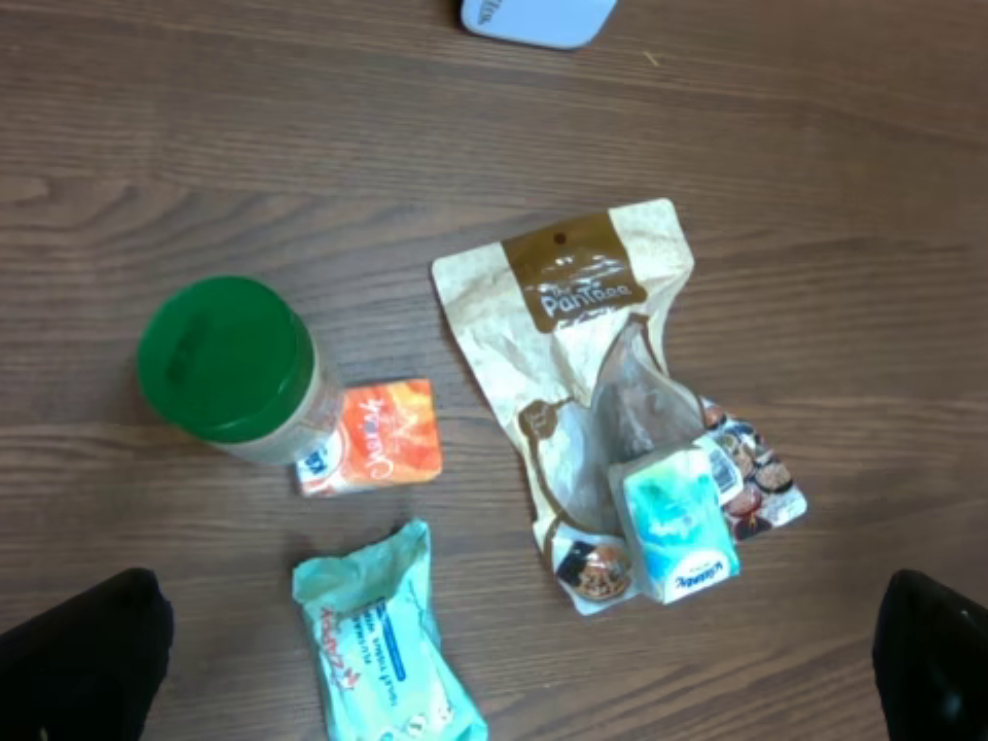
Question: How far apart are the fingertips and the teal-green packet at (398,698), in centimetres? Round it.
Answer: About 28 centimetres from the teal-green packet at (398,698).

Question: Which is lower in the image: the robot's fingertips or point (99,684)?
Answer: Point (99,684) is lower in the image.

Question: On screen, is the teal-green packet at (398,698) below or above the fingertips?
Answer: The teal-green packet at (398,698) appears below the fingertips in the photo.

